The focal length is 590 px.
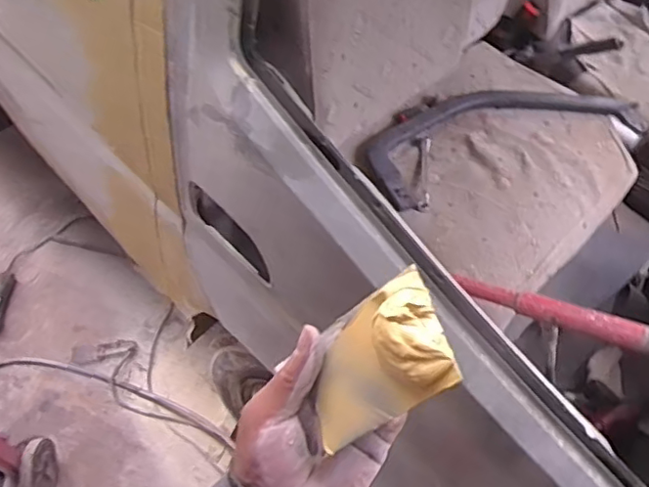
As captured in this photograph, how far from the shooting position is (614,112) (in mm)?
1324

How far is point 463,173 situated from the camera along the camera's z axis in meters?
1.22

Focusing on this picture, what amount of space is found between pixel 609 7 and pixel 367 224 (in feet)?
4.30

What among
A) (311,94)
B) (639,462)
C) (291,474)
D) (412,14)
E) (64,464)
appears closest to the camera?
(291,474)

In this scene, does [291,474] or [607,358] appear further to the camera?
[607,358]

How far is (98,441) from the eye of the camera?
2.02 m

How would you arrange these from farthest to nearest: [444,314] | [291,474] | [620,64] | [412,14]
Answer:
[620,64] → [412,14] → [444,314] → [291,474]

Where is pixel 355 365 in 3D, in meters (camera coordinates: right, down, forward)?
(0.020, 0.077, 0.376)

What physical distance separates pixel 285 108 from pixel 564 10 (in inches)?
40.75

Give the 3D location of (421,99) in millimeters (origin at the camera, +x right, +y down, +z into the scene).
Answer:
(219, -325, 1324)

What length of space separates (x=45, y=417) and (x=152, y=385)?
360 mm

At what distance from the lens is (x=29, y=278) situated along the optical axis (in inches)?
95.96

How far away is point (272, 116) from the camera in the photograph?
827 millimetres

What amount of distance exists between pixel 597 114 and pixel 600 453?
846mm

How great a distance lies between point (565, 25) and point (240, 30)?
116.0 centimetres

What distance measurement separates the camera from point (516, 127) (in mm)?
1293

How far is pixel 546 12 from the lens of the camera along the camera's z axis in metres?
1.43

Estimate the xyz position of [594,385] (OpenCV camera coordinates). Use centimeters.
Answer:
(62.7, 33.0, 135.0)

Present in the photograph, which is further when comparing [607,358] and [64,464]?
[64,464]

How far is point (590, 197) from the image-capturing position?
1.16m

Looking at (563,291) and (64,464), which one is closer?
(563,291)

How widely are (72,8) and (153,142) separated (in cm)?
25.8

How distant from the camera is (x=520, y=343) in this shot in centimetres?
119.4
